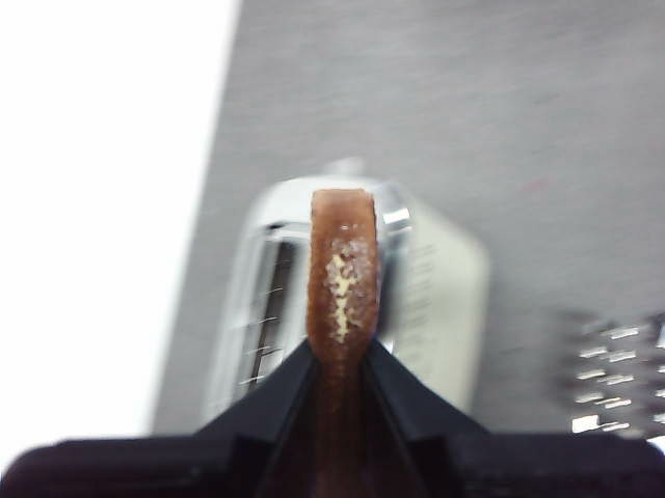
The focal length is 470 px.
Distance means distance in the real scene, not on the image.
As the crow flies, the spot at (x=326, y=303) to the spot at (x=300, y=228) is 10.8 in.
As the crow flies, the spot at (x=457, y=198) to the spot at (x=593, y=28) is 8.0 in.
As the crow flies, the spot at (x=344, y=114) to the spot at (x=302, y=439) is 22.0 in.
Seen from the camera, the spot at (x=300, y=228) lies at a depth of 14.9 in.
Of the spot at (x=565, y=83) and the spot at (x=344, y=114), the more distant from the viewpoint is the spot at (x=344, y=114).
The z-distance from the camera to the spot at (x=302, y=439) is 3.9 in.
